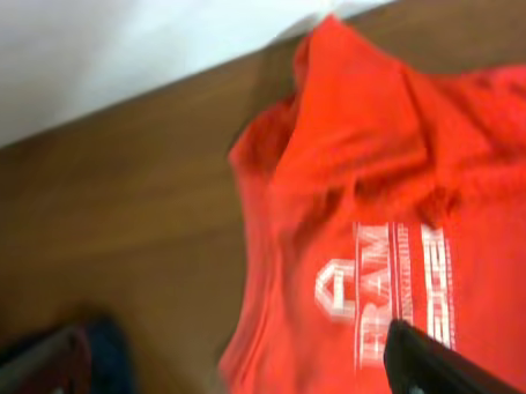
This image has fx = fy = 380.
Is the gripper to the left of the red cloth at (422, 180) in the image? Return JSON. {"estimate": true}
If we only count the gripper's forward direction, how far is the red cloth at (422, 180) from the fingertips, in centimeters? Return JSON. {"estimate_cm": 19.0}
